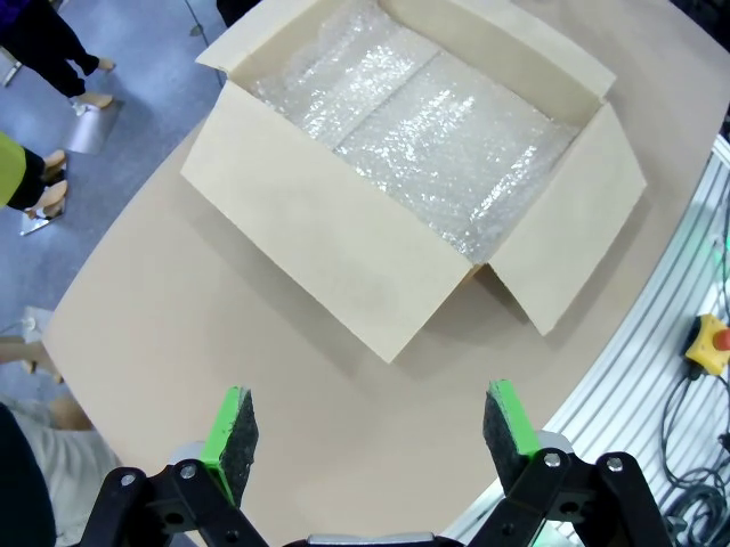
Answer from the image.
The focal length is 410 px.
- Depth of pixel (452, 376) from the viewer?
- Around 17.6 inches.
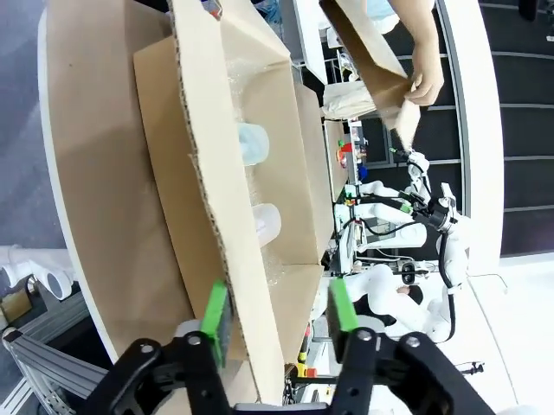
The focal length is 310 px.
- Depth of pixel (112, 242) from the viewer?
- Around 9.5 inches.
